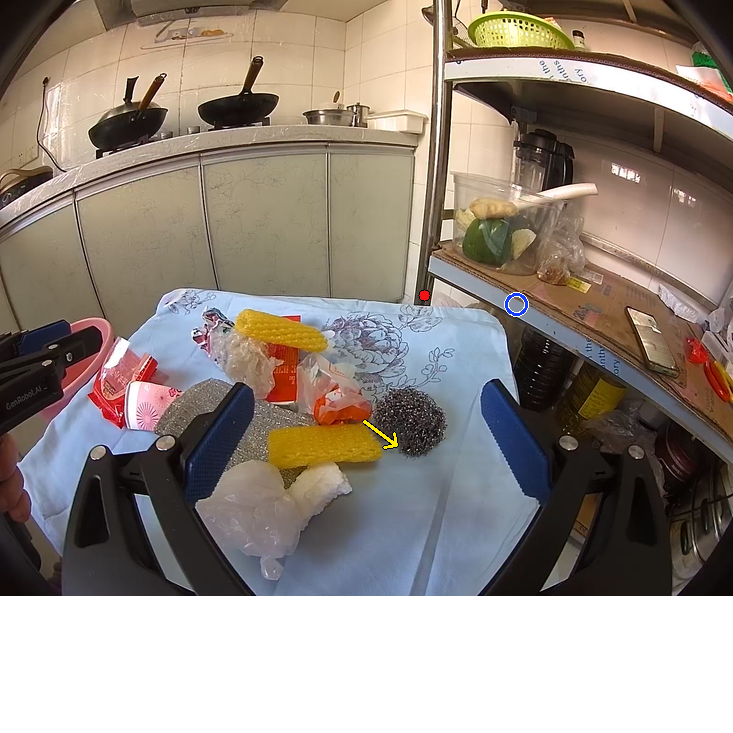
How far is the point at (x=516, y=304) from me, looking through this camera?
About 41.6 cm.
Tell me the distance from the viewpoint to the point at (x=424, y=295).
About 60.6 cm.
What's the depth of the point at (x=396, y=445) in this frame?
About 22.2 cm.
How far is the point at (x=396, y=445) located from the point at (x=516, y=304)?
About 31.5 cm.
